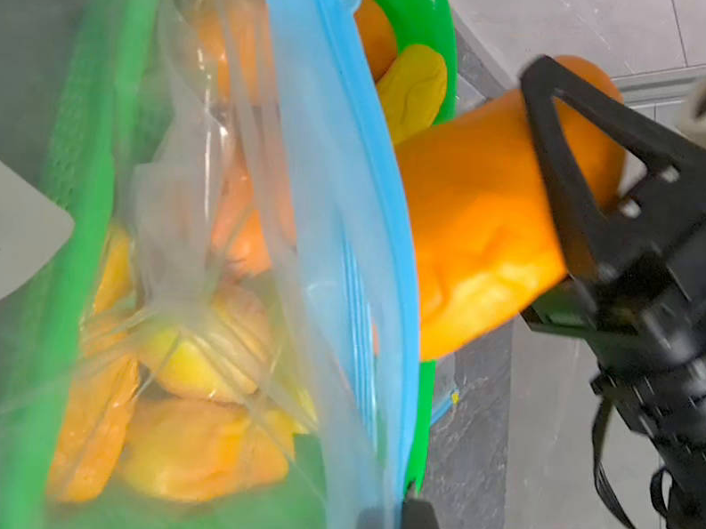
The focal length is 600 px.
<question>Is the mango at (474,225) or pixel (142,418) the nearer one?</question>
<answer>The mango at (474,225).</answer>
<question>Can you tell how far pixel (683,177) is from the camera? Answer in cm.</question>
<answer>Roughly 19.4 cm.</answer>
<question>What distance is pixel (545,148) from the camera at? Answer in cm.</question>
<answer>Roughly 19.8 cm.</answer>
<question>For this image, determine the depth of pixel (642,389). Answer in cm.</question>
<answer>Roughly 22.4 cm.</answer>
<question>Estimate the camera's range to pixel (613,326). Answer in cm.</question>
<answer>Roughly 21.1 cm.</answer>
